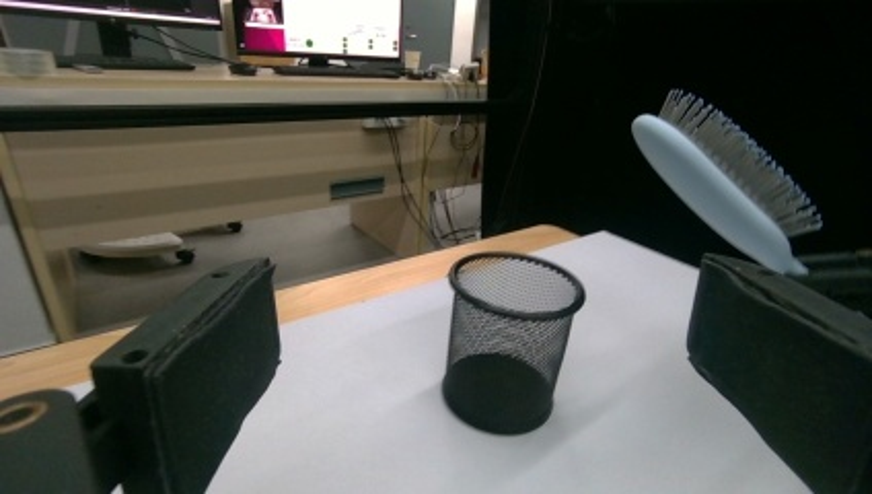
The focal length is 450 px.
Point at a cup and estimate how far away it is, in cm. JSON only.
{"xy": [511, 342], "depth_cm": 27.0}
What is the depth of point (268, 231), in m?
2.078
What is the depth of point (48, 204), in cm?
109.0
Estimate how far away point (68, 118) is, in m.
0.812
